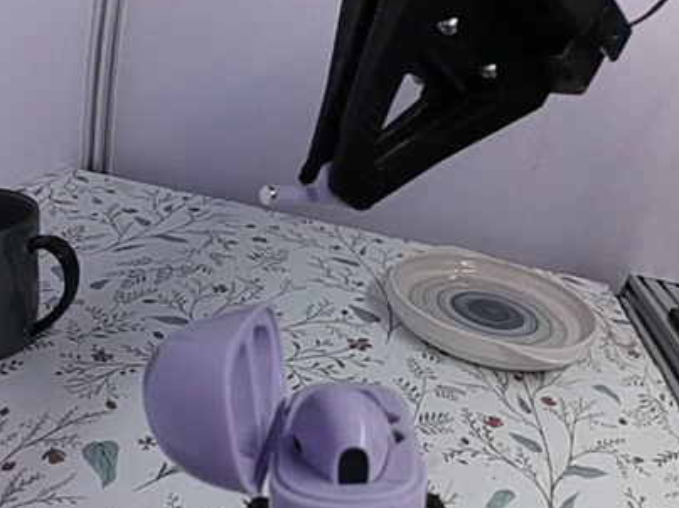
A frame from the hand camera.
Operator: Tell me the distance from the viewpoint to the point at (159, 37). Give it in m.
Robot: 0.689 metres
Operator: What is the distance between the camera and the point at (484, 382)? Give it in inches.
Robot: 15.3 inches
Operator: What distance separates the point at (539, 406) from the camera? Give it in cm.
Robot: 36.9 centimetres
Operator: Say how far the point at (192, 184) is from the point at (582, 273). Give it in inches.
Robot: 20.5 inches
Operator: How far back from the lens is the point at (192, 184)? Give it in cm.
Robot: 74.4 centimetres
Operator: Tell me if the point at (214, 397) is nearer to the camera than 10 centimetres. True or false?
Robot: true
